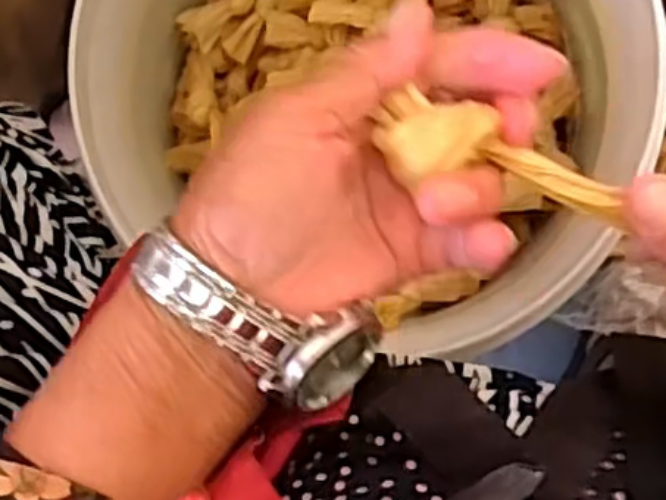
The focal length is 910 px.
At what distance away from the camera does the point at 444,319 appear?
1.589 ft

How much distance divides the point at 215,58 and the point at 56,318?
27.0 centimetres

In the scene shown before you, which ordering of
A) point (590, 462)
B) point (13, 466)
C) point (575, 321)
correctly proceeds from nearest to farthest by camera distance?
point (13, 466) < point (590, 462) < point (575, 321)

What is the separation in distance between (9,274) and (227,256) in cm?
8.6

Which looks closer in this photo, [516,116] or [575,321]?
[516,116]

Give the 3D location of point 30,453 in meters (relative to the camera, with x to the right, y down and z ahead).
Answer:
(-0.086, 0.058, 0.255)

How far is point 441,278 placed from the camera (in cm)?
49.7

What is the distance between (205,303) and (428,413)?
2.89 inches

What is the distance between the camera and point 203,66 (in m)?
0.53

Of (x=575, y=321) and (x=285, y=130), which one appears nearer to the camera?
(x=285, y=130)

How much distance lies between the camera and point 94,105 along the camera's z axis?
16.88 inches

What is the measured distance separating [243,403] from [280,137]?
0.263ft

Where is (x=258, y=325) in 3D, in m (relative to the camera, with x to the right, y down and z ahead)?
(-0.022, 0.022, 0.264)

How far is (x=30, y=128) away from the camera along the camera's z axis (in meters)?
0.44

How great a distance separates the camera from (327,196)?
27.0 centimetres

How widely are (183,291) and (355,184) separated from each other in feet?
0.23

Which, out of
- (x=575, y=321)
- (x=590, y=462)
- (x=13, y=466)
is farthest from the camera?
(x=575, y=321)

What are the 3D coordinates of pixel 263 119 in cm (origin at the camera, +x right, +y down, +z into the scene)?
(-2.0, -3.7, 26.1)

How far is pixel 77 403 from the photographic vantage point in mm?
262

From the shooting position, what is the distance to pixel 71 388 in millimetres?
264

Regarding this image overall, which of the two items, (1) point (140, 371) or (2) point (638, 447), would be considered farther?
(2) point (638, 447)

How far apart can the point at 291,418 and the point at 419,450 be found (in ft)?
0.14

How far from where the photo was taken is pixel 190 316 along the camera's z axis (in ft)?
0.86
